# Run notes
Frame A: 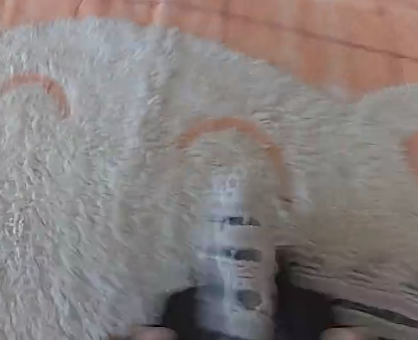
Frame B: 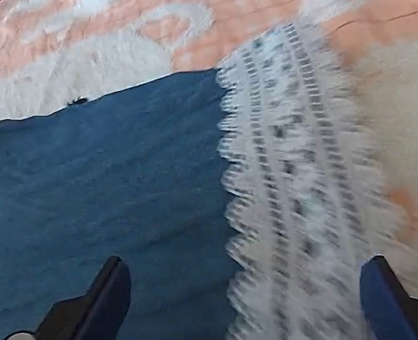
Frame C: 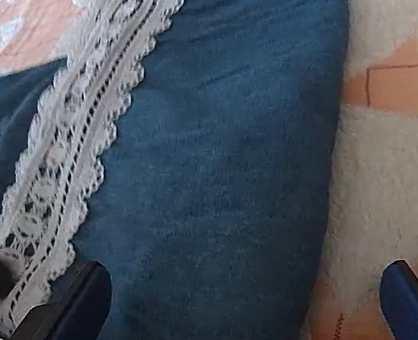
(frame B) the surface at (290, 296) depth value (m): 0.141
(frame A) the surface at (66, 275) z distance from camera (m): 0.126
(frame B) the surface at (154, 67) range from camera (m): 0.320
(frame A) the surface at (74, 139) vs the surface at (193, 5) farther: surface at (193, 5)
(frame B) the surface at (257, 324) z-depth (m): 0.141
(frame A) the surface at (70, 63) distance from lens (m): 0.165
